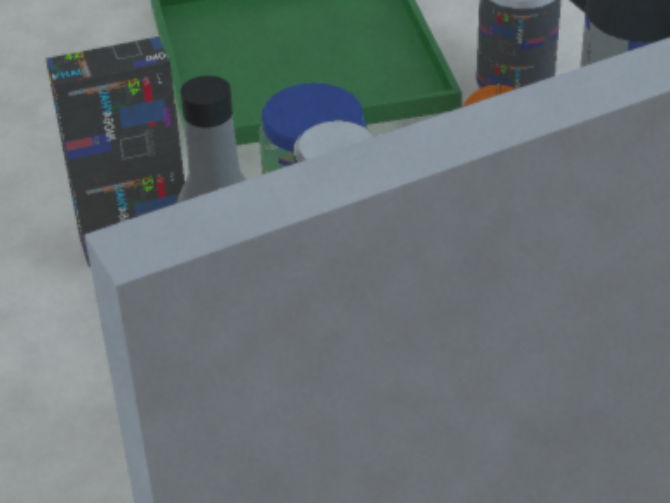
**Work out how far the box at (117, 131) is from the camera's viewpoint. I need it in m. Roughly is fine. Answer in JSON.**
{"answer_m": 1.2}

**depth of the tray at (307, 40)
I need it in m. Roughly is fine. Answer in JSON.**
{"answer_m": 1.5}

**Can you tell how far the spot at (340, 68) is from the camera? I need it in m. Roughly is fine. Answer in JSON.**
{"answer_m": 1.4}

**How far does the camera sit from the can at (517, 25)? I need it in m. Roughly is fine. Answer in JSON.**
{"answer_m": 1.3}

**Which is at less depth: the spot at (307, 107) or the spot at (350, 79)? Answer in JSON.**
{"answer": "spot at (307, 107)"}

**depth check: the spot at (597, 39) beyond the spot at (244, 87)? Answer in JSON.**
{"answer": false}

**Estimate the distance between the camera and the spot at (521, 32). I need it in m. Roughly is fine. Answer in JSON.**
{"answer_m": 1.3}

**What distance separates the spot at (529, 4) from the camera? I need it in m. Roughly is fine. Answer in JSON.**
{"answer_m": 1.3}

